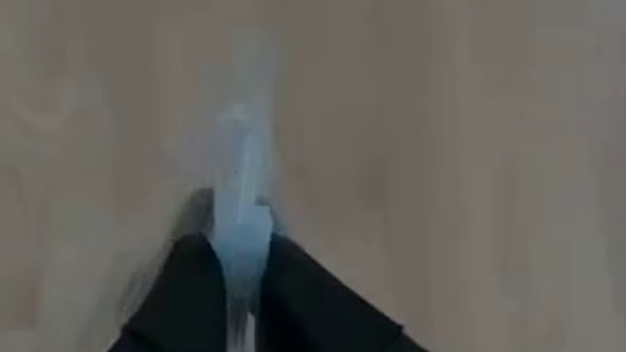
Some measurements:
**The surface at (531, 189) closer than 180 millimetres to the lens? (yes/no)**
No

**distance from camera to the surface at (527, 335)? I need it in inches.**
11.2 inches

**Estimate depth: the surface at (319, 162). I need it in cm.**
28.5 centimetres

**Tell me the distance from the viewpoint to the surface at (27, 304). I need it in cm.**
24.5 centimetres

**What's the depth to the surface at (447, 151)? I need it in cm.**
29.9 centimetres

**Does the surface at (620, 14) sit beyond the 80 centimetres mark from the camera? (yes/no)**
No

